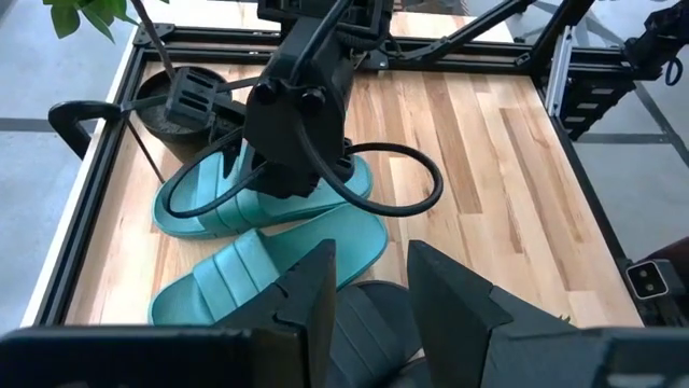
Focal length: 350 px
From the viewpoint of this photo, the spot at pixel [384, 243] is 41.3 centimetres away.
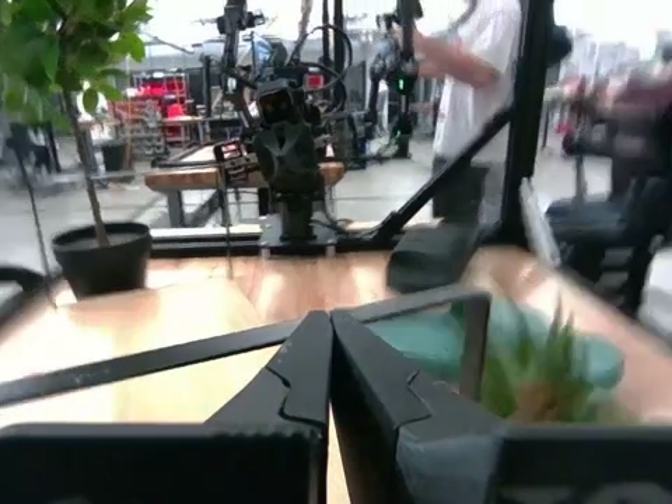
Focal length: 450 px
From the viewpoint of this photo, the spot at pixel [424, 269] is 62.5 centimetres away.
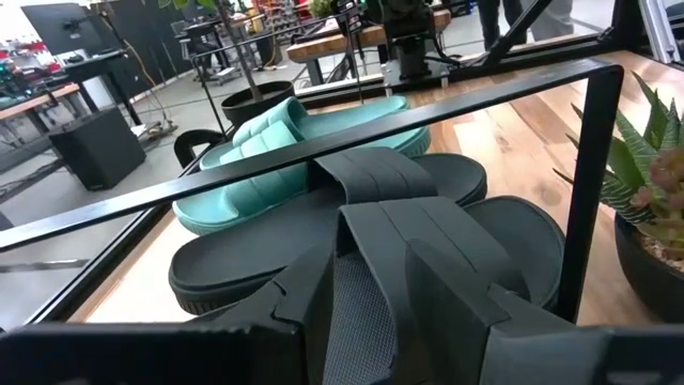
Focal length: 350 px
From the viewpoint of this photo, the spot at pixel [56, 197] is 316.0 centimetres away.
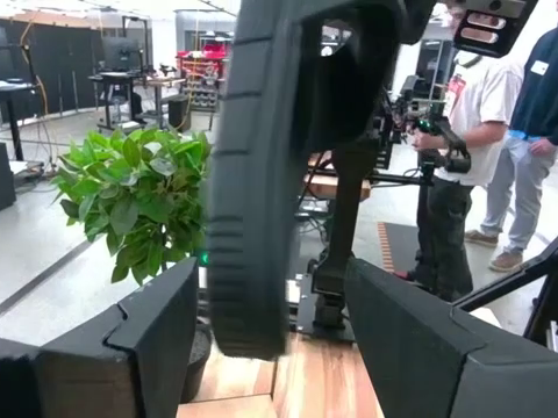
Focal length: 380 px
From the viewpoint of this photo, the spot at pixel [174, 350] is 7.8 centimetres away.
